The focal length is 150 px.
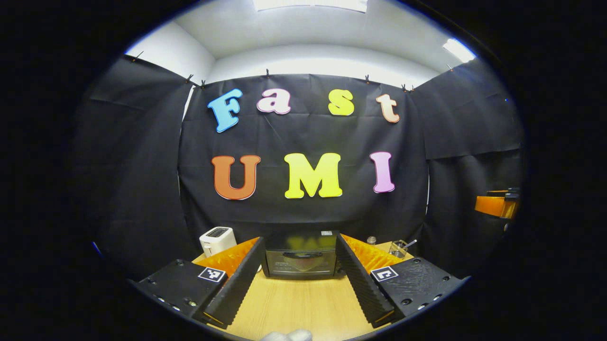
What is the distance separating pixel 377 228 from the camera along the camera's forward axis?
0.83 metres

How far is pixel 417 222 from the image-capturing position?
0.81 meters

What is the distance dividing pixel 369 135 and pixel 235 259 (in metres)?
0.99

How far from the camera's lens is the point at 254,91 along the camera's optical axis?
2.896 ft

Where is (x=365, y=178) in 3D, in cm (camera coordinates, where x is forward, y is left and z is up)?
(86.2, -38.4, -3.5)

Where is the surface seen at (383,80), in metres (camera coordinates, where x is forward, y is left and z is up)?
(0.929, -0.702, 0.912)

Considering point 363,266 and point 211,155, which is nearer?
point 363,266

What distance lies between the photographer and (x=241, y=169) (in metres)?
0.81

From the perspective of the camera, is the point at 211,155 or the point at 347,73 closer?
the point at 211,155

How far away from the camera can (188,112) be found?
0.72 meters

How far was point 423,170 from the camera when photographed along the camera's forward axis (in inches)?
33.20

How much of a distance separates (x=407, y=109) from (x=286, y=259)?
136.8cm

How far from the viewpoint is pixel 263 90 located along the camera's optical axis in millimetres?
891

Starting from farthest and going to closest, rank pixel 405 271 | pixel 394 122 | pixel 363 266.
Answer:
pixel 394 122, pixel 363 266, pixel 405 271

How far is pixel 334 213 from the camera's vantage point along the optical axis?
32.73 inches

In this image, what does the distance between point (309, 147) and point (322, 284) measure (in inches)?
31.50

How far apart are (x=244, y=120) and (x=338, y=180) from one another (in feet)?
2.35

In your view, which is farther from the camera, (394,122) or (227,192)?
(394,122)

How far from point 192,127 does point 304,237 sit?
3.145 feet

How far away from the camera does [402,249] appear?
501mm

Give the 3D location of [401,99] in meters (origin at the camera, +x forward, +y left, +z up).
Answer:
(0.913, -0.827, 0.705)

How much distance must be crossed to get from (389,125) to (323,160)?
0.58 m

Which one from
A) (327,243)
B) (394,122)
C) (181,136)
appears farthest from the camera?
(394,122)
